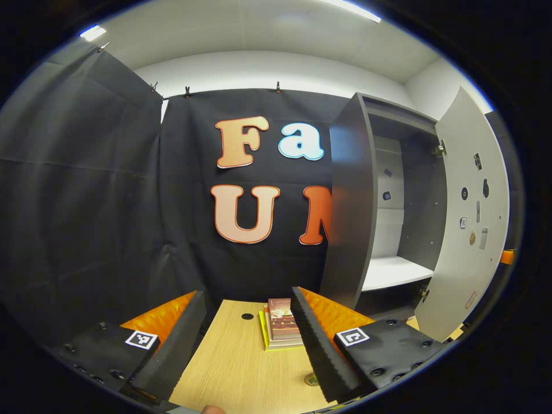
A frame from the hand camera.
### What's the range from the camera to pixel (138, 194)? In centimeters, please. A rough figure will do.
About 65 centimeters.

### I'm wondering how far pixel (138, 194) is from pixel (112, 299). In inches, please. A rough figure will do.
About 21 inches.

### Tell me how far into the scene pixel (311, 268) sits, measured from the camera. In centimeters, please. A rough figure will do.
About 90 centimeters.

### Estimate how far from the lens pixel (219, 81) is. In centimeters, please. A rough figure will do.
About 92 centimeters.

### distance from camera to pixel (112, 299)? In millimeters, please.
About 392 millimeters.

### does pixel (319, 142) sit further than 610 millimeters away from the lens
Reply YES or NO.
YES.

